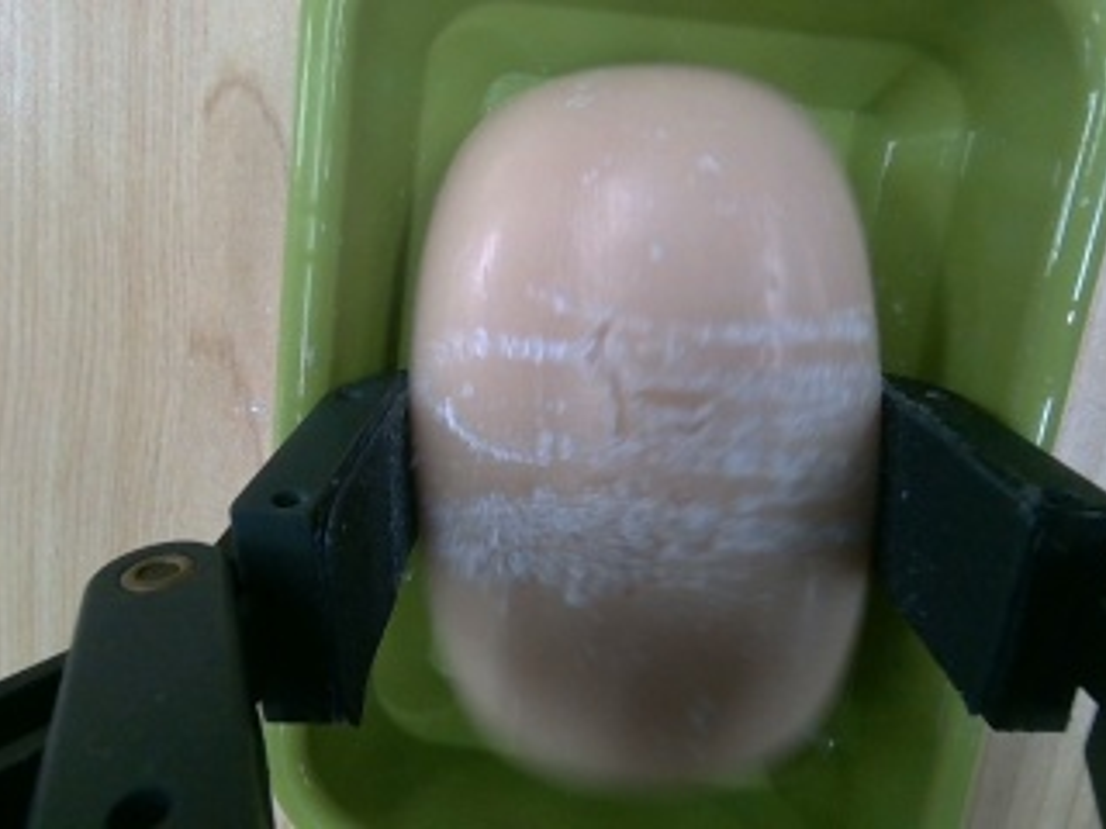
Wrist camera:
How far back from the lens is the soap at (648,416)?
Its depth is about 6.9 cm.
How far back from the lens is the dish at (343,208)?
Its depth is about 8.5 cm.
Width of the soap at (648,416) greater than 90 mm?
No.
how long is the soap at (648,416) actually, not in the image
close to 7.0 cm
